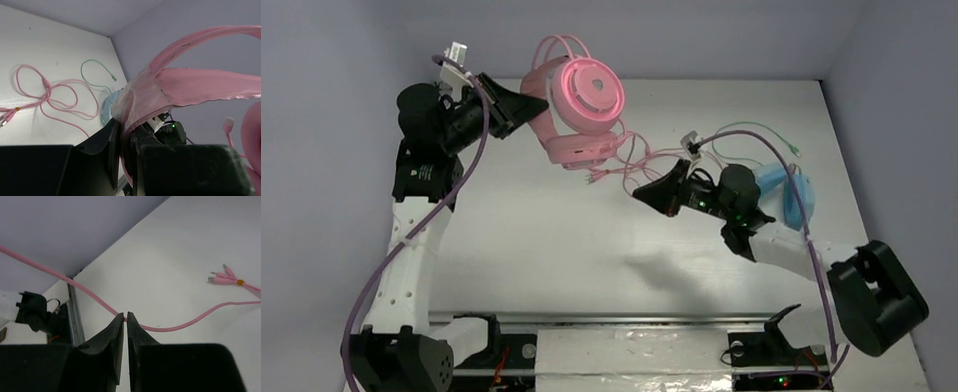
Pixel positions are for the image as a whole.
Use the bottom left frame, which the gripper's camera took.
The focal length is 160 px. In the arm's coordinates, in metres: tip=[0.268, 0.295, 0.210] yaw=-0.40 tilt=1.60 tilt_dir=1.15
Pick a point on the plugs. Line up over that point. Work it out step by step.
Plugs: pixel (223, 278)
Spot straight below the gripper: (182, 370)
Offset right in the image ≈ 0.119 m
Offset up in the image ≈ 0.145 m
Image right, in the arm's axes = (cos(yaw), sin(yaw)) = (cos(-0.40), sin(-0.40)) = (0.921, -0.389)
Image up, in the arm's axes = (-sin(yaw), cos(yaw)) = (0.389, 0.921)
Move = offset right * image right + offset up * image up = 0.119 * (0.921, -0.389) + 0.145 * (0.389, 0.921) = (0.166, 0.087) m
Goal = tip + move = (0.268, 0.295) + (0.166, 0.087) = (0.434, 0.382) m
Length of the move = sqrt(0.166^2 + 0.087^2) = 0.187 m
Already lined up (within 0.02 m)? 0.187 >= 0.02, so no
